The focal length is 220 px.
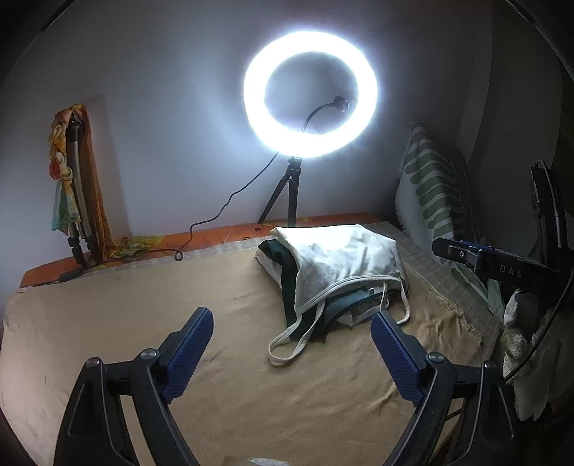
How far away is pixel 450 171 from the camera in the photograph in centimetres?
64.6

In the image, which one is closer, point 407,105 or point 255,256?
point 255,256

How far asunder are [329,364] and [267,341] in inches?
3.86

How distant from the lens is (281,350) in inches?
11.50

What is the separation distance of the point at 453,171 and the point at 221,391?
989 mm

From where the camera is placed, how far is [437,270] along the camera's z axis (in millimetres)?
554

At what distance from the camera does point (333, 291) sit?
34.6 cm

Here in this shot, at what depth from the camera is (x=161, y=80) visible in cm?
27.6

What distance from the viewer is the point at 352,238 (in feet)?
1.47

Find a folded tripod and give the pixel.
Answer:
(76, 186)

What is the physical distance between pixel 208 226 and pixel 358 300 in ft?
1.26

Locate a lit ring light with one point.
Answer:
[310, 93]

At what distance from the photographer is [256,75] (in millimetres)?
305

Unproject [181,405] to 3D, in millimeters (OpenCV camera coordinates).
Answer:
(-132, 197, 191)

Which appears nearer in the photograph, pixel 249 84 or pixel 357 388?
pixel 357 388

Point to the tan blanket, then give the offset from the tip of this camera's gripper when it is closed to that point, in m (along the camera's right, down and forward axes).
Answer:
(144, 304), offset (-0.244, 0.065, 0.171)

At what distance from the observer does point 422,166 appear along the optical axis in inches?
25.07

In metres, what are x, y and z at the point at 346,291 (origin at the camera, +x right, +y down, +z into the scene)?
(0.098, 0.079, 0.362)

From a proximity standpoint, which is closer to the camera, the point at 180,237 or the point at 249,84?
the point at 249,84

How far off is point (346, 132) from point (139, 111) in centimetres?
43.5
